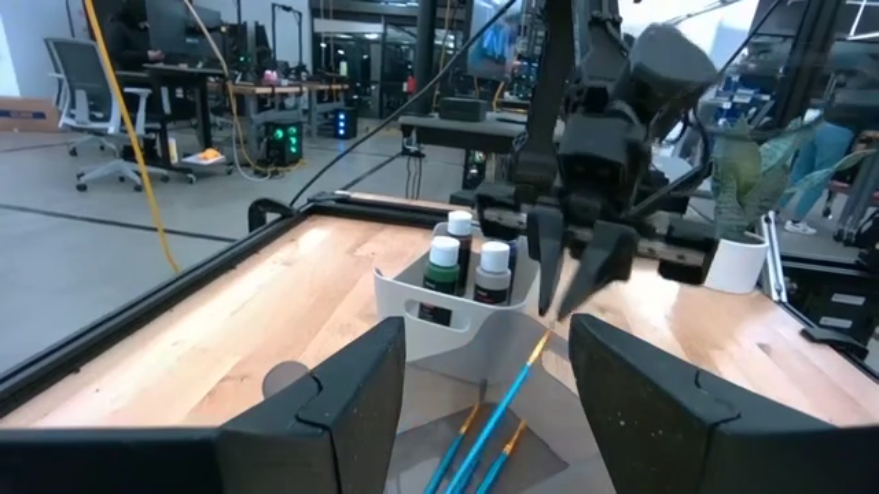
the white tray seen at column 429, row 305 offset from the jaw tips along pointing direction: 24 centimetres
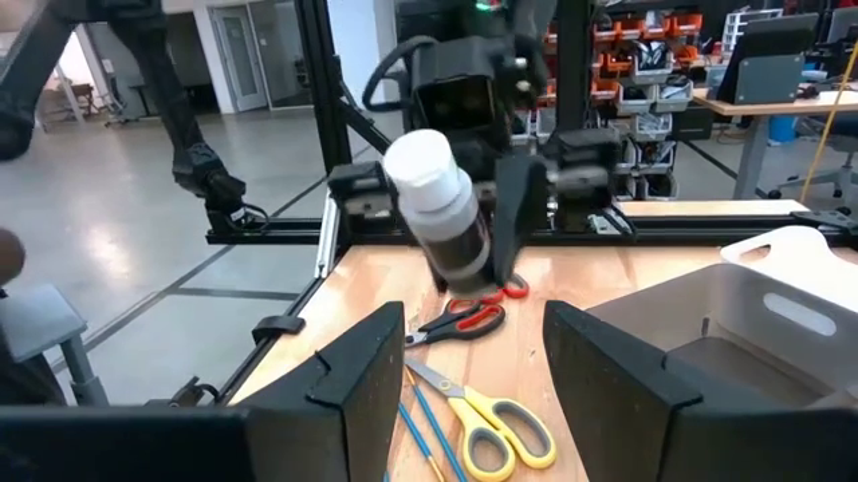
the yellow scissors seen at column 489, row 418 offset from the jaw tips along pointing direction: 20 centimetres
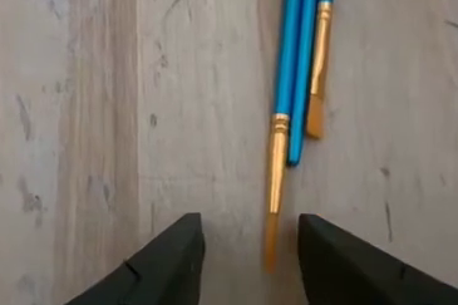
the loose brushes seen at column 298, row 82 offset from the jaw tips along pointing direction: 1 centimetre
